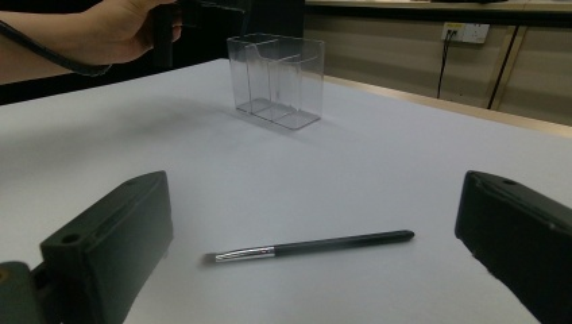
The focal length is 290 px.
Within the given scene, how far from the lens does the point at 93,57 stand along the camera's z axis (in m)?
0.335

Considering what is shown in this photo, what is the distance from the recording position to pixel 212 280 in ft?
0.626

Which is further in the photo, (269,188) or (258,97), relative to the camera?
(258,97)

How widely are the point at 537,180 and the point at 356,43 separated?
1.493m

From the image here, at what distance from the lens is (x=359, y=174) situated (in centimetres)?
28.8

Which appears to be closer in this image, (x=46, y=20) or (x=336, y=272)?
(x=336, y=272)

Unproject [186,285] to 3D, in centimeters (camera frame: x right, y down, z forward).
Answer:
(-6.3, 8.0, 18.8)

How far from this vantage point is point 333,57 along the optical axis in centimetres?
171.9

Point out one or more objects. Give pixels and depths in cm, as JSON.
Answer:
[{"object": "black brush", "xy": [310, 245], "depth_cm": 20.7}]

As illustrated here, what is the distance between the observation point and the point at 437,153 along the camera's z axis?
1.046 feet

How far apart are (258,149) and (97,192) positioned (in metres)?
0.164

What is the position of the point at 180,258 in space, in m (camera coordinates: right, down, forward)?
(-0.075, 0.069, 0.207)

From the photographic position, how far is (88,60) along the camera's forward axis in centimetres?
33.4

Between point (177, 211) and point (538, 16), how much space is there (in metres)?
1.107

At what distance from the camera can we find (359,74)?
166.6cm

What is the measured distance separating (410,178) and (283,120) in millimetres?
171

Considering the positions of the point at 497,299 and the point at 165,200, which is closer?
the point at 165,200

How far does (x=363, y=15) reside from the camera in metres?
1.221
